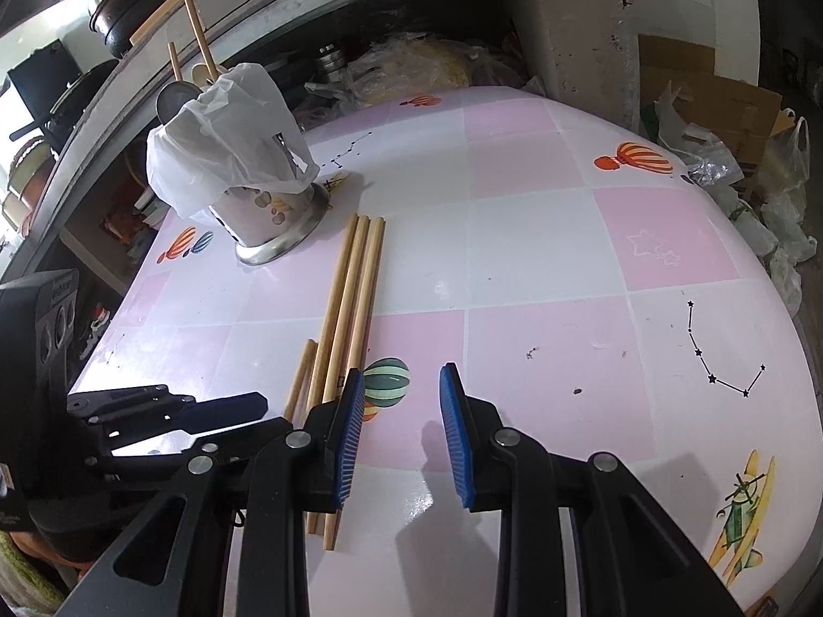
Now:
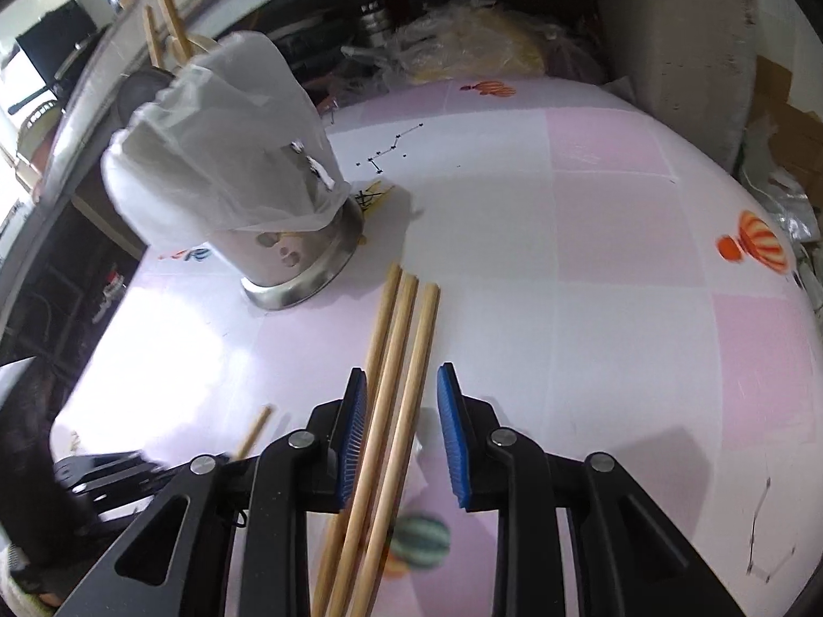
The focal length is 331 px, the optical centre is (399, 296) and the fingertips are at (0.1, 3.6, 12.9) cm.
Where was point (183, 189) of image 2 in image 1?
[208, 160]
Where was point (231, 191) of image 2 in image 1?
[242, 159]
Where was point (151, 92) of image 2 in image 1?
[184, 99]
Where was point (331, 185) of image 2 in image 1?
[305, 169]
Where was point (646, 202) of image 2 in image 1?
[536, 148]
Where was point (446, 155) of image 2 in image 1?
[388, 148]
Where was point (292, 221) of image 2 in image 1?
[280, 183]
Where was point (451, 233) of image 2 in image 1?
[392, 191]
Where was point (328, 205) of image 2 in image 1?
[304, 178]
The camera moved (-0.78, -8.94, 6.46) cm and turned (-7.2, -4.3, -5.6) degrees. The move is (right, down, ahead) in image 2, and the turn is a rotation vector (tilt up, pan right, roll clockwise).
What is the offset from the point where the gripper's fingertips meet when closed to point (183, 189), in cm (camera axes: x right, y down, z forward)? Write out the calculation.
In image 1: (208, 160)
Lens distortion: too large to triangulate
Estimated depth ≈ 13.4 cm
Right of the camera ≈ -10.9 cm
Down from the camera ≈ -5.3 cm
From the fingertips = (right, down, depth) − fingertips = (-10.9, -5.3, 13.4) − (0.1, 3.6, 12.9) = (-11.0, -8.9, 0.5) cm
Is that point where the fingertips would close? no
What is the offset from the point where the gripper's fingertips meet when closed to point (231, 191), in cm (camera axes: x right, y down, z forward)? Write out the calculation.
In image 1: (242, 159)
Lens distortion: too large to triangulate
Estimated depth ≈ 14.6 cm
Right of the camera ≈ -8.5 cm
Down from the camera ≈ -5.3 cm
From the fingertips = (right, down, depth) − fingertips = (-8.5, -5.3, 14.6) − (0.1, 3.6, 12.9) = (-8.6, -8.9, 1.7) cm
Is that point where the fingertips would close? no
